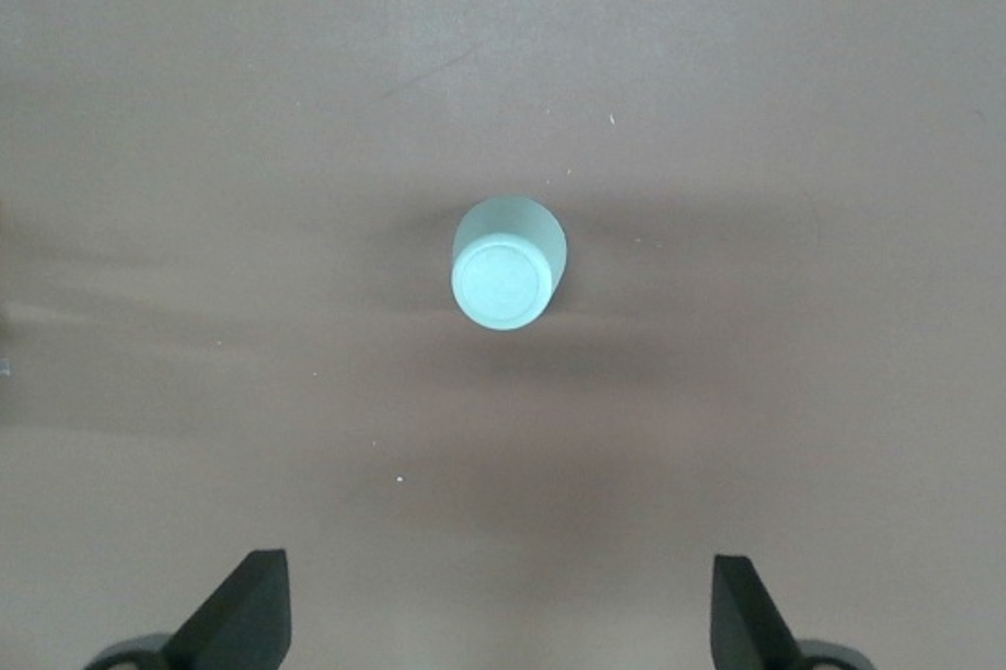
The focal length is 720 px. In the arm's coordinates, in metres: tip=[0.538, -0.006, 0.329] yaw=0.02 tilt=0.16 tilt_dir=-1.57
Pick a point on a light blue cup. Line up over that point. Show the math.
Light blue cup: at (511, 244)
Going straight down, the gripper lands at: (533, 298)
Error right in the picture ≈ -0.011 m
Error up in the picture ≈ 0.031 m
Picture right, in the arm's axes = (cos(yaw), sin(yaw)) = (cos(0.02), sin(0.02)) = (1.000, 0.020)
Picture up, in the arm's axes = (-sin(yaw), cos(yaw)) = (-0.020, 1.000)
Move = error right × picture right + error up × picture up = -0.011 × (1.000, 0.020) + 0.031 × (-0.020, 1.000) = (-0.012, 0.031) m
Goal = tip + move = (0.538, -0.006) + (-0.012, 0.031) = (0.526, 0.025) m
Distance to move = √((-0.012)² + 0.031²) = 0.033 m
Lined up before the move (within 0.02 m)? 0.033 ≥ 0.02, so no
